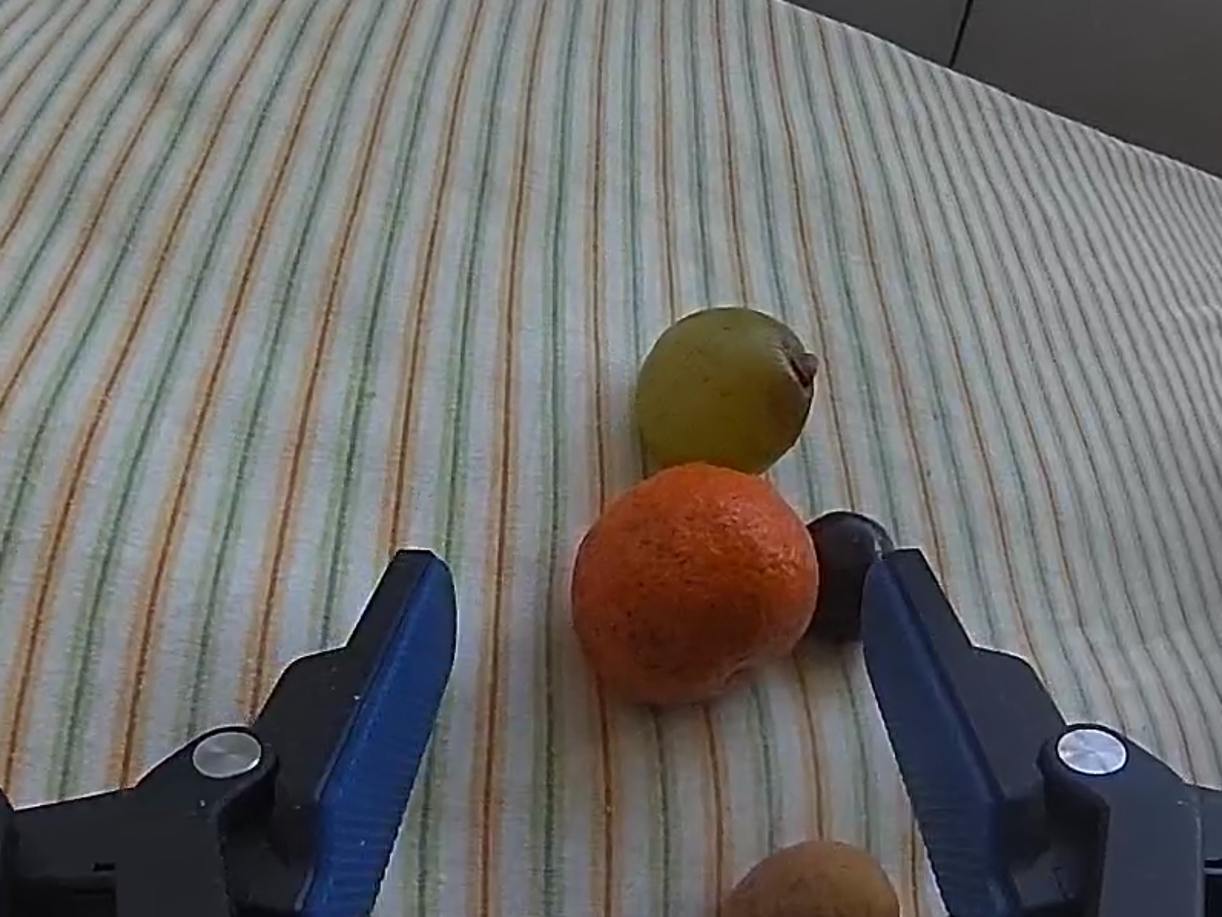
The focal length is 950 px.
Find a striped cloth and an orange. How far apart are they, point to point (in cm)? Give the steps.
Striped cloth: at (274, 240), depth ≈ 18.3 cm
Orange: at (691, 585), depth ≈ 13.2 cm
Offset across the image ≈ 10.1 cm
Depth offset = 18.3 − 13.2 = 5.1 cm
Distance = √(offset across the image² + depth offset²) = √(10.1² + 5.1²) = 11.3 cm
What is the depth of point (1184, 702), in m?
0.180
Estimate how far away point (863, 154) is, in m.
0.272
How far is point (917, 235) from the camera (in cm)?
25.5
